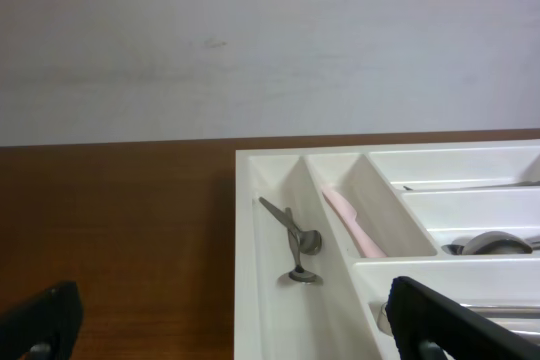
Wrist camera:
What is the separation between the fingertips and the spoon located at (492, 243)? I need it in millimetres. I'd put it at 348 mm.
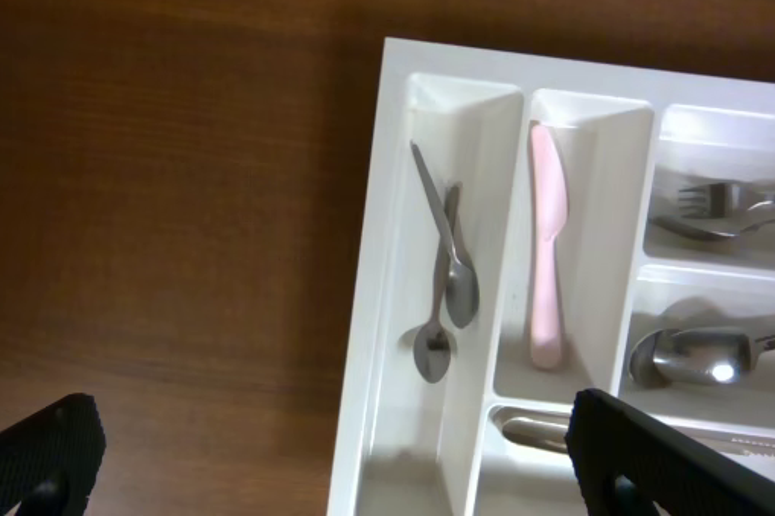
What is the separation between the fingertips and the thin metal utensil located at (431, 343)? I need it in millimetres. I'd put it at 264 mm.
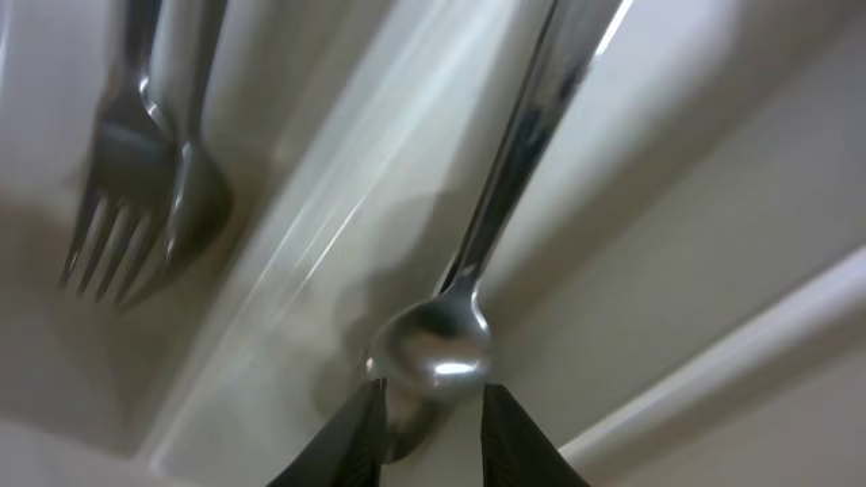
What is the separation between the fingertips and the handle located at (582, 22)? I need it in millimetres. I'd put it at 98 mm.
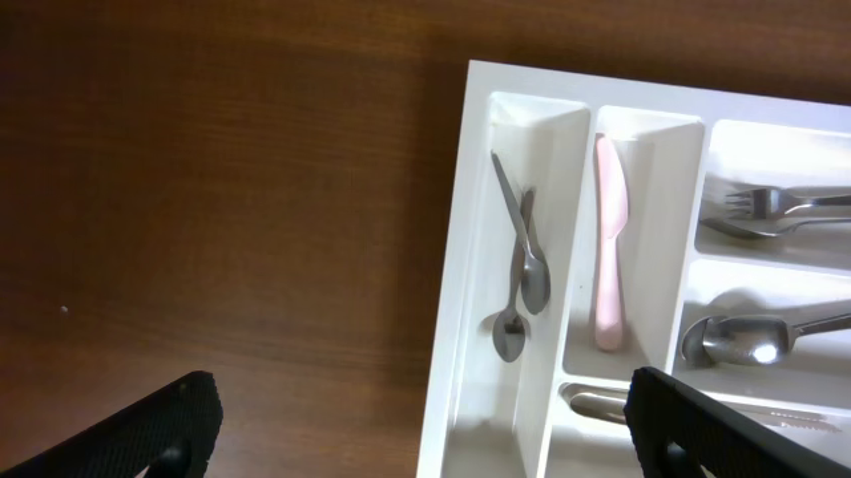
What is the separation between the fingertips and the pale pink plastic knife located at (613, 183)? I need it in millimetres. I'd put it at 308 mm.
